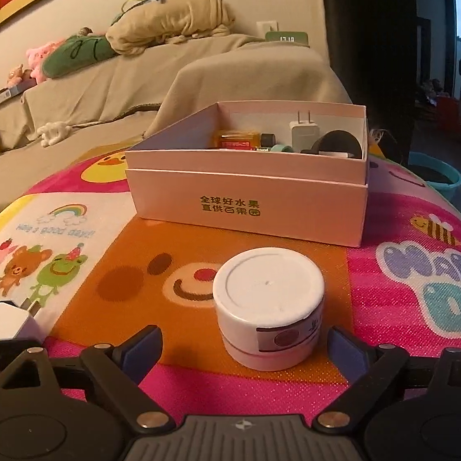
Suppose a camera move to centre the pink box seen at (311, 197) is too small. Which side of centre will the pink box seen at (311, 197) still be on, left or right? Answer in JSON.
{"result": "right"}
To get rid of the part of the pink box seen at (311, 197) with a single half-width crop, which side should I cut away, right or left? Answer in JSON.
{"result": "right"}
